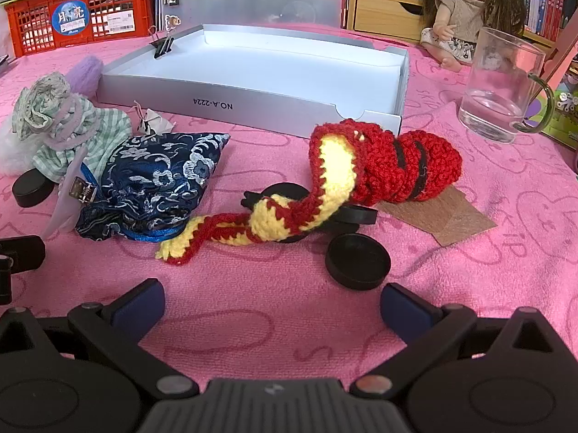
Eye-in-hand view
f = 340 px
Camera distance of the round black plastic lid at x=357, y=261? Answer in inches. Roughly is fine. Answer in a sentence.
From the lens, the round black plastic lid at x=357, y=261 is about 6in away.
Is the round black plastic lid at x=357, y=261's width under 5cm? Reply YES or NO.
YES
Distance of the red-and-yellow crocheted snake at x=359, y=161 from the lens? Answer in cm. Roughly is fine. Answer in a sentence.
The camera sees the red-and-yellow crocheted snake at x=359, y=161 at a depth of 15cm.
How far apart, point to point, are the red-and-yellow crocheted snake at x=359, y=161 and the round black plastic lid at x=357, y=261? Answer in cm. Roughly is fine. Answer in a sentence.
The Euclidean distance from the red-and-yellow crocheted snake at x=359, y=161 to the round black plastic lid at x=357, y=261 measures 5cm.
